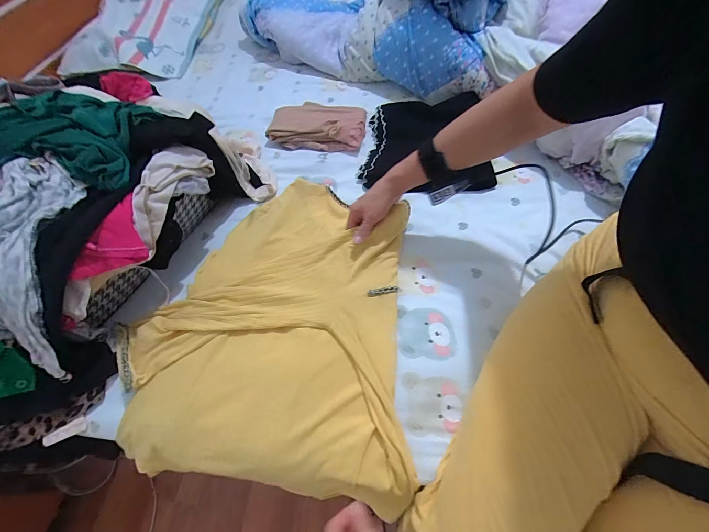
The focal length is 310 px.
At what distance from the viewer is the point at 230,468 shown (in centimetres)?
46.7

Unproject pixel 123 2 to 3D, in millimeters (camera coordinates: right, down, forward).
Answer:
(-916, -1045, 1225)

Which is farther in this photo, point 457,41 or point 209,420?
point 457,41

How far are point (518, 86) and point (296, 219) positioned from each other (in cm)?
43.1

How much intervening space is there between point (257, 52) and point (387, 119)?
0.676 metres

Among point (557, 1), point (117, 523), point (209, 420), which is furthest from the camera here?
point (117, 523)

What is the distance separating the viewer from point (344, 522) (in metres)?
0.395

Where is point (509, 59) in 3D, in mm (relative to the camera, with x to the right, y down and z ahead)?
(319, -426, 636)

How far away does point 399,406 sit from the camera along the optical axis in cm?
46.6

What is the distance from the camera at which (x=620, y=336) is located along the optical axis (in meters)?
0.343

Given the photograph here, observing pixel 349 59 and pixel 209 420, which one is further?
pixel 349 59

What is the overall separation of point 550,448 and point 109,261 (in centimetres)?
62.2

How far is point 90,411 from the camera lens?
0.501m

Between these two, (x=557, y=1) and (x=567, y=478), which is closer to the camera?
(x=567, y=478)

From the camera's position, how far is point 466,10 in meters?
0.693

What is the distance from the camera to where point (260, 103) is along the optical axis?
946mm

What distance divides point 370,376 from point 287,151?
609 mm

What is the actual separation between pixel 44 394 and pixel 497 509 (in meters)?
0.680

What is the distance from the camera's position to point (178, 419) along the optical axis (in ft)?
1.567

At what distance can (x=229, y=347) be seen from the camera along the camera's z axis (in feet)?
1.677

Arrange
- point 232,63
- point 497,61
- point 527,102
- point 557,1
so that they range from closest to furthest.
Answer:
point 527,102, point 497,61, point 557,1, point 232,63

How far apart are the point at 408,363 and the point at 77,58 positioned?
58.15 inches

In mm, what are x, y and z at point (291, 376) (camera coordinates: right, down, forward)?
(-98, 172, 482)
